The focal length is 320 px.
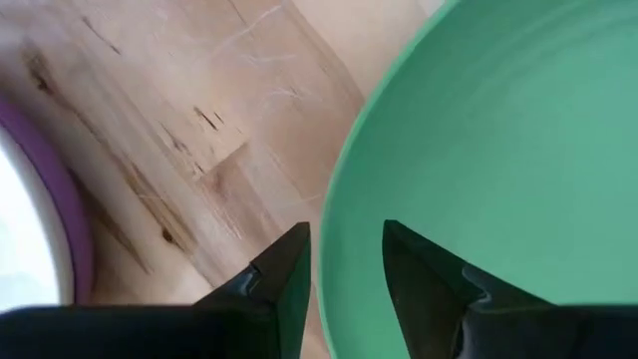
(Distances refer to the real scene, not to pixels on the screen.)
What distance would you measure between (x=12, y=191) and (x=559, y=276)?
0.241m

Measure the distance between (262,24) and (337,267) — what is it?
115 mm

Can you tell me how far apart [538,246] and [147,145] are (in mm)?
193

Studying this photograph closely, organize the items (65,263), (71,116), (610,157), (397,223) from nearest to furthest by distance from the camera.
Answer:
(397,223)
(610,157)
(65,263)
(71,116)

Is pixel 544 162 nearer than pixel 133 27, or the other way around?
pixel 544 162

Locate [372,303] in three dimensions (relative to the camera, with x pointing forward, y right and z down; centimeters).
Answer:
(15.9, 2.7, 6.1)

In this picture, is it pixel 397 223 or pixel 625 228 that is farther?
pixel 625 228

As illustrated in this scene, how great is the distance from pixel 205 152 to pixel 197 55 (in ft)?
0.149

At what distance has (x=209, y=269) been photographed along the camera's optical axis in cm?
18.2

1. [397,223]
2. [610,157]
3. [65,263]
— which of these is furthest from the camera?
[65,263]

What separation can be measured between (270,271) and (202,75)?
11.6 centimetres

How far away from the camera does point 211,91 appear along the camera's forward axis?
15.1 centimetres

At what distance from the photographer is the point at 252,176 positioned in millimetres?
159

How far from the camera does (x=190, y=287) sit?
0.190m

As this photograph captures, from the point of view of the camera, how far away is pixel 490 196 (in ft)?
0.444

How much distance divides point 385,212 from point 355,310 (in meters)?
0.054

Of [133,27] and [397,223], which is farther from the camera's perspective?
[133,27]

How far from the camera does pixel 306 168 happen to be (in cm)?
15.1

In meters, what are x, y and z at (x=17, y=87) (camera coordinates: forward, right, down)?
(0.176, -0.165, -0.052)

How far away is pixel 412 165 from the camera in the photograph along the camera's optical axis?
0.137 metres

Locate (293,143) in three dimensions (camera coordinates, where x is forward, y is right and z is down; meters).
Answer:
(0.149, -0.011, -0.017)

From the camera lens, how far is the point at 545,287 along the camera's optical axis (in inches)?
5.61

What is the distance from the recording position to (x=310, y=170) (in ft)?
0.495
